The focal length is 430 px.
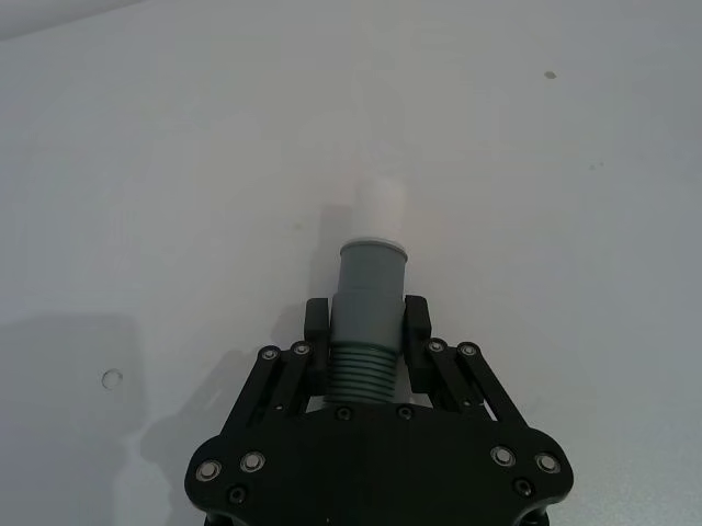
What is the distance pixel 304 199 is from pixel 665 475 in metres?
0.172

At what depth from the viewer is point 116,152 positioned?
0.221 metres

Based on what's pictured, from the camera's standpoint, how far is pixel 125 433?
16.6 cm

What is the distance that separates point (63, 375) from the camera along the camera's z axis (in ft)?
0.567

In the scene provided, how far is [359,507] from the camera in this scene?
3.60 inches

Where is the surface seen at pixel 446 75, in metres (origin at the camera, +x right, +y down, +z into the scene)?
(0.050, -0.098, 0.221)

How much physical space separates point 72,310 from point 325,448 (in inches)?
5.51

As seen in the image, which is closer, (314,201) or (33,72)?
(314,201)

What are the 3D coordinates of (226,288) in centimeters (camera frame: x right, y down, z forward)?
(-5.3, 1.1, 18.7)

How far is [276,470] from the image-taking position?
0.099 meters

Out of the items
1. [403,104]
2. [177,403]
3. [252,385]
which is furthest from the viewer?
[403,104]

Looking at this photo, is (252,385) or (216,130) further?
(216,130)

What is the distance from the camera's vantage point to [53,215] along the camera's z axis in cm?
20.6

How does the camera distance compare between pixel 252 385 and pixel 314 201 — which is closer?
pixel 252 385

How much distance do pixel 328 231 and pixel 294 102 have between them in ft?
0.254

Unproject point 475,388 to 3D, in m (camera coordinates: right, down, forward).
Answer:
(0.040, 0.040, 0.138)

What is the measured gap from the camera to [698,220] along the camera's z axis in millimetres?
181

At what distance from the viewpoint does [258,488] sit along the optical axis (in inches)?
3.73

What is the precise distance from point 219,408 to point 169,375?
0.025 m

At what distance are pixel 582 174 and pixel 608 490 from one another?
12.7 centimetres

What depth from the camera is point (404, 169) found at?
200mm

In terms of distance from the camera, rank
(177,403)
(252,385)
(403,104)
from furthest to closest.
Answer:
(403,104), (177,403), (252,385)
